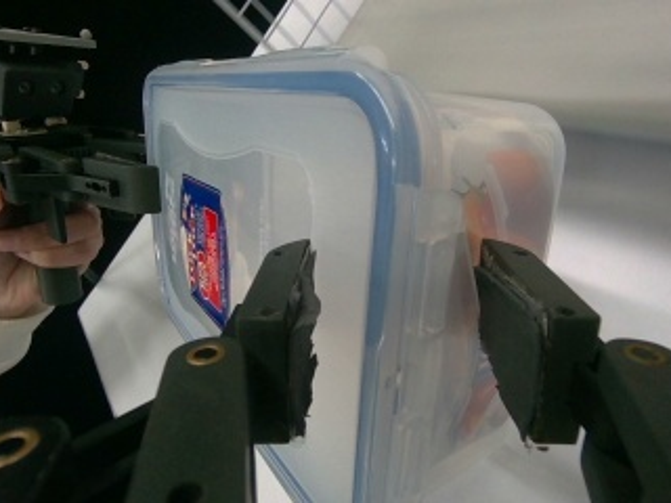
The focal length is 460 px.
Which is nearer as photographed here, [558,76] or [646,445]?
[646,445]

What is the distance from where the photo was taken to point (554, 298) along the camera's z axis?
0.075m

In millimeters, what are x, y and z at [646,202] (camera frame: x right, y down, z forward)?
(122, -19, 171)

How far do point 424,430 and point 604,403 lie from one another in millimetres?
43

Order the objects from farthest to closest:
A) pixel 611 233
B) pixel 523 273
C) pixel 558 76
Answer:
pixel 558 76, pixel 611 233, pixel 523 273

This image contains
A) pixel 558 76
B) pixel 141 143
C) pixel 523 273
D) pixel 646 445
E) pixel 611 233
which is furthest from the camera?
pixel 141 143

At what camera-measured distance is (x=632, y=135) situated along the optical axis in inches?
7.25

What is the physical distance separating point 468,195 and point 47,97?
0.282m

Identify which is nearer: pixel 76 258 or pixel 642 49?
pixel 642 49

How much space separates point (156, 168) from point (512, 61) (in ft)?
0.639

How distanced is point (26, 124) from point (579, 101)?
11.94 inches

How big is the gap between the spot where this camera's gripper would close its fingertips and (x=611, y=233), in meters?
0.118

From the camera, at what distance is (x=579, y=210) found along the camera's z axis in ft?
0.622

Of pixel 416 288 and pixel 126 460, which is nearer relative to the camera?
pixel 126 460

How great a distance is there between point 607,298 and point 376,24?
10.72 inches

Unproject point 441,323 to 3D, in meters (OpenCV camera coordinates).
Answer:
(0.022, 0.015, 0.093)

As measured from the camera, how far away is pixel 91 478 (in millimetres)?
62

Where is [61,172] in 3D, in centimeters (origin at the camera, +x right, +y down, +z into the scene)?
(-13.8, -4.0, 23.6)

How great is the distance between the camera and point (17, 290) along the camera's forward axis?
323mm

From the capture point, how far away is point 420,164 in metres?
0.079

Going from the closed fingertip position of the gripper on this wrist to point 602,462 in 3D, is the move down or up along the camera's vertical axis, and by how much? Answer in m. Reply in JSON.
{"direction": "down", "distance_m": 0.023}

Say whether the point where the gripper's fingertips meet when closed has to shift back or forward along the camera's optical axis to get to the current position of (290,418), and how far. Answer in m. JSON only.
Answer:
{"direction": "back", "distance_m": 0.034}

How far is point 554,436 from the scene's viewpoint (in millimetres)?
75

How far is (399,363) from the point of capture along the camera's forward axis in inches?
3.52

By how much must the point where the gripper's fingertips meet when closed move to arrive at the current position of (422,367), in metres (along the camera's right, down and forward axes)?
(0.004, 0.015, -0.019)

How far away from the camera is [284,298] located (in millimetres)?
78
